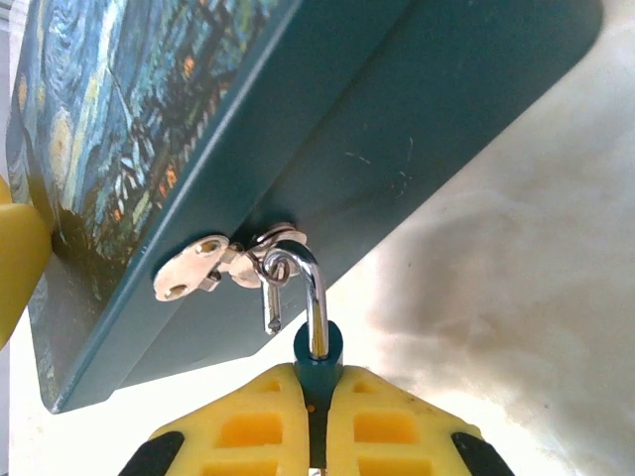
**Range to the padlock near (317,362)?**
around 3.2 inches

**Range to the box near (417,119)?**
around 3.1 inches

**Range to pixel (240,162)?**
around 2.5 inches

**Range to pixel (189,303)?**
around 4.1 inches

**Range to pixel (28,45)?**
around 5.5 inches

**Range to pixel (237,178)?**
around 2.6 inches

